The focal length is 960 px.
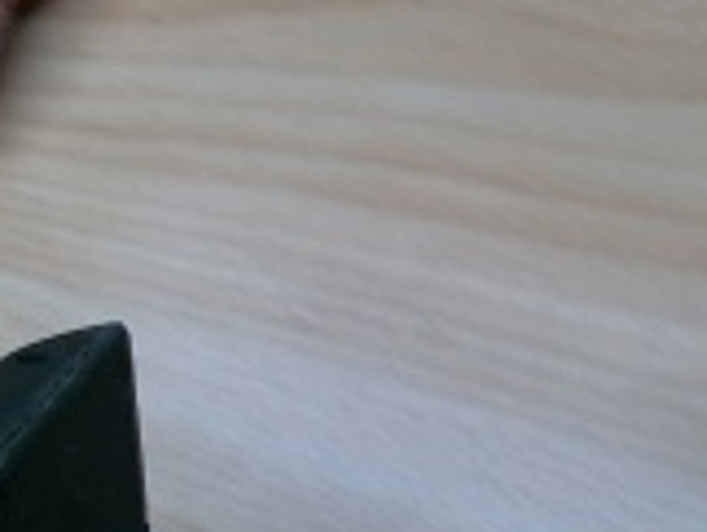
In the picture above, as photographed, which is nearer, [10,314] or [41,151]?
[10,314]

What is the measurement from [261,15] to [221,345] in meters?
0.077

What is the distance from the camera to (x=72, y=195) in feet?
0.543

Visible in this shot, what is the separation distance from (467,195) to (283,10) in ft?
0.198

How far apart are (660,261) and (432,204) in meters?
0.038

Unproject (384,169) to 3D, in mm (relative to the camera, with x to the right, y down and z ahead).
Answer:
(6, -16, 164)

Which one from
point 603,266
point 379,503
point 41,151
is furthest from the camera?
point 41,151

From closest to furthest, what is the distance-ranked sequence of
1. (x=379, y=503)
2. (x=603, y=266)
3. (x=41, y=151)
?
(x=379, y=503), (x=603, y=266), (x=41, y=151)

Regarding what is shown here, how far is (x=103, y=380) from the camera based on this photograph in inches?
3.53

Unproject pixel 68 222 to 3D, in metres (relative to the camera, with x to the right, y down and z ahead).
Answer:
(-0.046, -0.007, 0.162)

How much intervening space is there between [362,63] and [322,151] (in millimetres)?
23

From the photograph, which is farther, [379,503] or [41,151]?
[41,151]

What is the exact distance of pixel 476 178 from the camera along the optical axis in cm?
16.2

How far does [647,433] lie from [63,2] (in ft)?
0.465

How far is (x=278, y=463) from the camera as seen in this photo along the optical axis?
0.429 feet

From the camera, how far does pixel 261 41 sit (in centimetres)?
18.7

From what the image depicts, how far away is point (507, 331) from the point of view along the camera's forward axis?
0.142 metres

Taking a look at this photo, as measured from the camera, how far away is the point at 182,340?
0.476 ft

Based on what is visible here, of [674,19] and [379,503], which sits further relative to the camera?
[674,19]

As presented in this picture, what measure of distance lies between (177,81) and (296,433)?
0.078 metres

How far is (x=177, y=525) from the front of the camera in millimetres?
126

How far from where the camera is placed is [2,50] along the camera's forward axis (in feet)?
0.625

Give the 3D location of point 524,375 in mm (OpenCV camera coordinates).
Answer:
(25, 16, 137)
